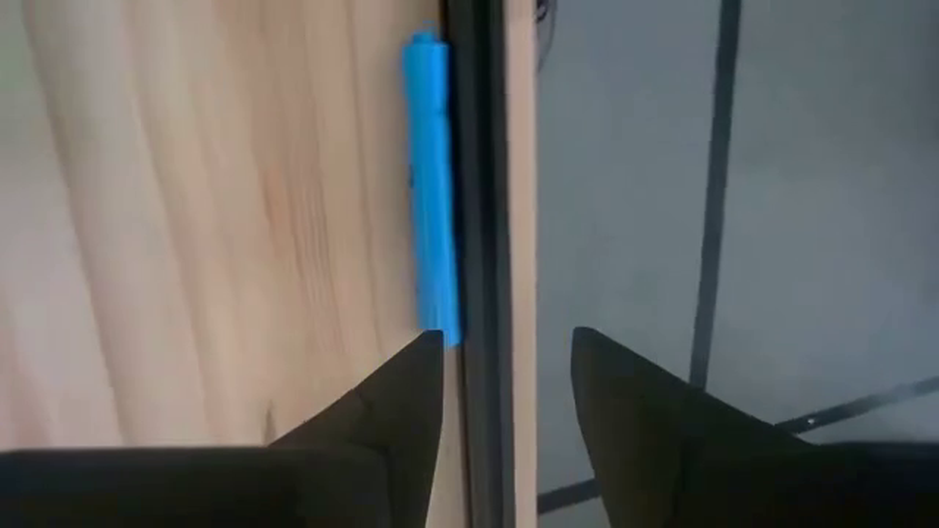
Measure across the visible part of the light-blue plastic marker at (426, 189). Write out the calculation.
Actual size ≈ 1.6 cm
Edge pixels: (411, 190), (450, 188)
Apparent size = √((450 − 411)² + (190 − 188)²) = 39 px
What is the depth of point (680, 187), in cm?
137.6
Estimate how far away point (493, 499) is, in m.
0.231
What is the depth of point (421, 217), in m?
0.189
